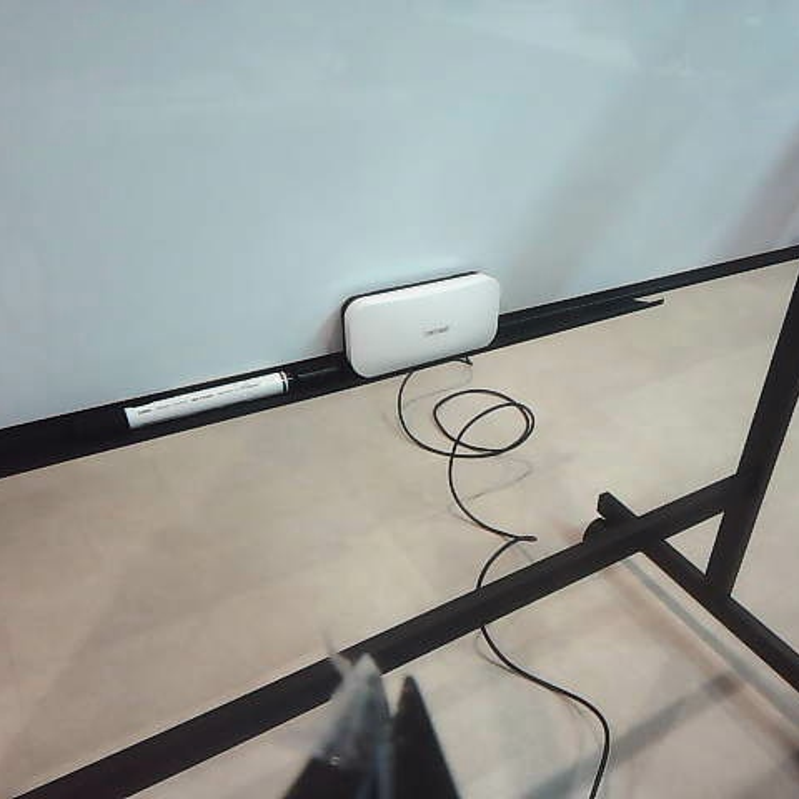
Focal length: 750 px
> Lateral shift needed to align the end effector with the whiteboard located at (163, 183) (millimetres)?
left 172 millimeters
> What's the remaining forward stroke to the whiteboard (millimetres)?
around 393 millimeters
